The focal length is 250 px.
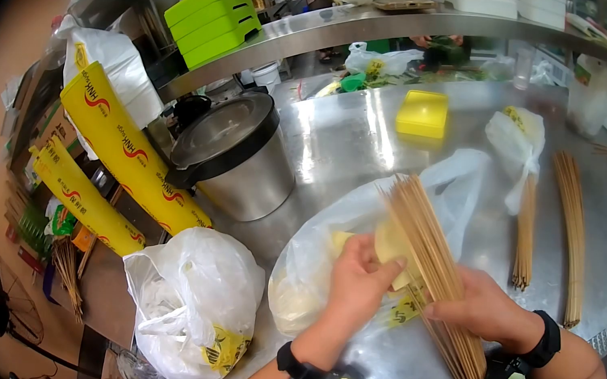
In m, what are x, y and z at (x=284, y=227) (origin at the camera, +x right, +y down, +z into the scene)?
(-0.037, 0.073, 0.474)

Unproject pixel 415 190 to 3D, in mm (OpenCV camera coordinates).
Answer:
(122, 1, 253)

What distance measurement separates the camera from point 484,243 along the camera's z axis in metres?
0.344

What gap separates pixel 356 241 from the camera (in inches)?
11.45

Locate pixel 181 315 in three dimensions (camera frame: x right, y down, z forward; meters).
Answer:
(-0.148, 0.145, 0.241)

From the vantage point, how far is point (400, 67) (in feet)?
3.396

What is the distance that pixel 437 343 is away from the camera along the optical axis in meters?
0.231

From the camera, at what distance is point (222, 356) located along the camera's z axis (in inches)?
10.25

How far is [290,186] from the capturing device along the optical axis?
52.0 centimetres

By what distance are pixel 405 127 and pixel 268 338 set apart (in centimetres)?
51.4

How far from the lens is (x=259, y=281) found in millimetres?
367

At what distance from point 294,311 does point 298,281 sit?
0.044 metres

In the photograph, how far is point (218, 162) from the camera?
0.362m

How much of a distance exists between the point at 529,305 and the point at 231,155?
514 millimetres

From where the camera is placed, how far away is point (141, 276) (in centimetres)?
32.4
